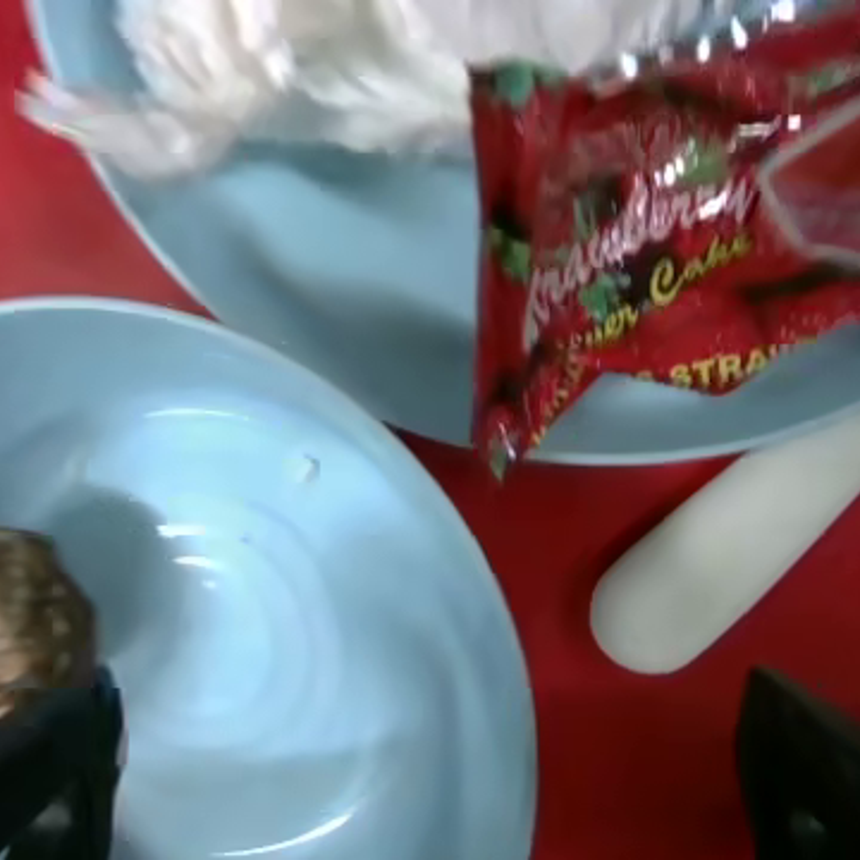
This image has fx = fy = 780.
The Euclidean distance from the gripper fingertips to the red wrapper at (720,194) is 8.6 cm.
The gap between the jaw tips and the pale blue-green bowl at (187,596) is about 6.9 cm.
